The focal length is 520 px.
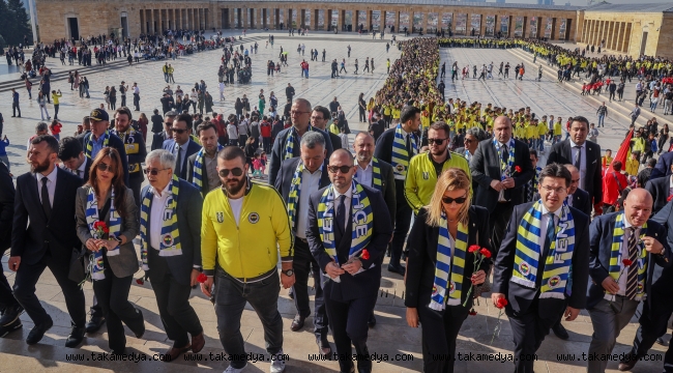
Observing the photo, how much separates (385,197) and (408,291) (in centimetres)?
131

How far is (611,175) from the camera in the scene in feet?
22.5

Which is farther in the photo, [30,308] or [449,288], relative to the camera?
[30,308]

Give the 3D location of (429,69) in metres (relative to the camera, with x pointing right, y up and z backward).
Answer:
(4.58, 5.76, -25.80)

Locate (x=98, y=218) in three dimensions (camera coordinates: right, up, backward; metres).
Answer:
(-1.72, -0.23, -3.78)

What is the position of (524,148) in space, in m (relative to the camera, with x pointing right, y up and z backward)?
(1.87, 0.38, -5.19)

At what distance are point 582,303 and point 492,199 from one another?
6.43 feet

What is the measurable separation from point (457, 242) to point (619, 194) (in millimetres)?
4835

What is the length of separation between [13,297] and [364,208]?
10.3ft

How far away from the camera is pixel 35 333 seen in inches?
160

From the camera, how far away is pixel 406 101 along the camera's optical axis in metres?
15.9

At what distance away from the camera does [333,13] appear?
7019cm

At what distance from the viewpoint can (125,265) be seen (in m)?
3.78

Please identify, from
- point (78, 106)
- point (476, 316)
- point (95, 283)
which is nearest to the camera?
point (95, 283)

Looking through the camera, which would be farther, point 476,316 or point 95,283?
point 476,316

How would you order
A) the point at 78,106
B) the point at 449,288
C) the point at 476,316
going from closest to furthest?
1. the point at 449,288
2. the point at 476,316
3. the point at 78,106

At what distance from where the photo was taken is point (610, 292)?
351cm

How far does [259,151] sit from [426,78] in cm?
1278

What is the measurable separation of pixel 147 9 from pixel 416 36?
29.9 meters

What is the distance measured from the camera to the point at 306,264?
4.23 metres

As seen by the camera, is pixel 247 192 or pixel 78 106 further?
pixel 78 106

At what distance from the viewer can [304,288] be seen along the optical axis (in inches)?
169

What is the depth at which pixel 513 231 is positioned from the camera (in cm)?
334
